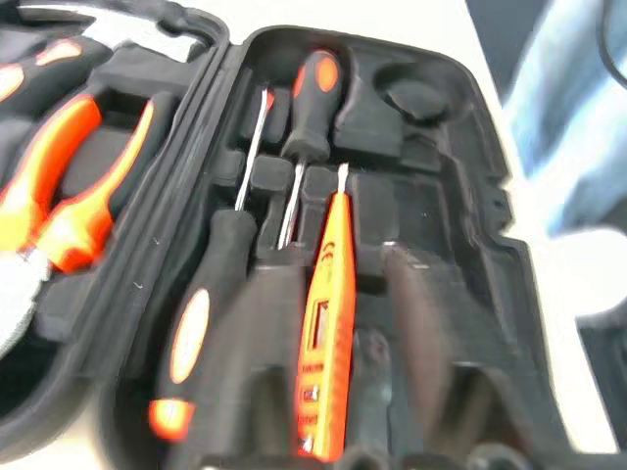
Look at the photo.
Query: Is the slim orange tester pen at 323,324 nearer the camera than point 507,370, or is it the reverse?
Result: Point 507,370.
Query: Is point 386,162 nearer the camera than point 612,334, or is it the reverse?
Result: Point 386,162.
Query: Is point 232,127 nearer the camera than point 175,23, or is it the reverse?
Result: Point 232,127.
